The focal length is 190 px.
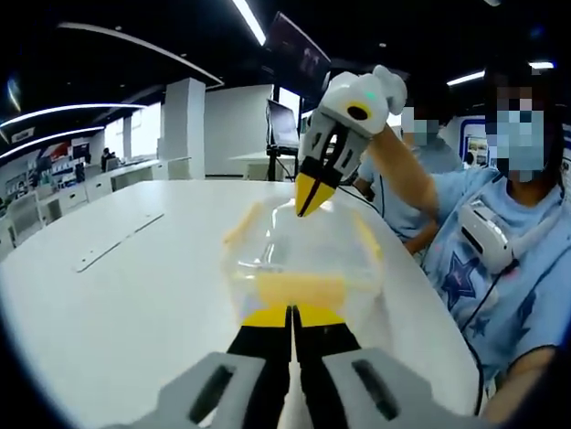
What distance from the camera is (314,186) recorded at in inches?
8.59

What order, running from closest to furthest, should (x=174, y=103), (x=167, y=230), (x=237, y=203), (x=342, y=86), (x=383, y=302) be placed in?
(x=342, y=86) → (x=383, y=302) → (x=167, y=230) → (x=237, y=203) → (x=174, y=103)

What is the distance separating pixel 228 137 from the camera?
4551 millimetres

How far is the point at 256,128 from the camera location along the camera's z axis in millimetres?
4422

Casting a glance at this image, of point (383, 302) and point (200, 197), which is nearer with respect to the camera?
point (383, 302)

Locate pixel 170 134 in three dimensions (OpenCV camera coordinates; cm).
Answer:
(-267.9, -183.8, 361.7)

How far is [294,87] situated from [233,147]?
162.86 inches

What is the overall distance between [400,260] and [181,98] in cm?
476.8

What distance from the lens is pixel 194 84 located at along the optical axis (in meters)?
3.329

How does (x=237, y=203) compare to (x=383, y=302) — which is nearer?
(x=383, y=302)

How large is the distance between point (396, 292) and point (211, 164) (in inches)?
208.44

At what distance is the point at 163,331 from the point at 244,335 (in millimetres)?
146

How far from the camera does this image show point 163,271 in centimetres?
23.4

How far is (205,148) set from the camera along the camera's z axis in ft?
15.394

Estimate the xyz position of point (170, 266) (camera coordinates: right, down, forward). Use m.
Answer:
(-0.174, 0.078, 0.245)

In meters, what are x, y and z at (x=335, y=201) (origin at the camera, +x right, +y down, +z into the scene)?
(0.152, -0.039, 0.570)

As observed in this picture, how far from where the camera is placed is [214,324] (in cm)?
16.4

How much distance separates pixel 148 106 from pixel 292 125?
5.791 meters

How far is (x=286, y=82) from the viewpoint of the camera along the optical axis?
80.1 cm

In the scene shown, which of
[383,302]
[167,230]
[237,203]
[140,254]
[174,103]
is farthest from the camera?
[174,103]

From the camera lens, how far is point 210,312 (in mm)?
178

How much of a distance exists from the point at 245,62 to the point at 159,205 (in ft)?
13.397

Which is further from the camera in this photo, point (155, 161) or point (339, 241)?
point (155, 161)
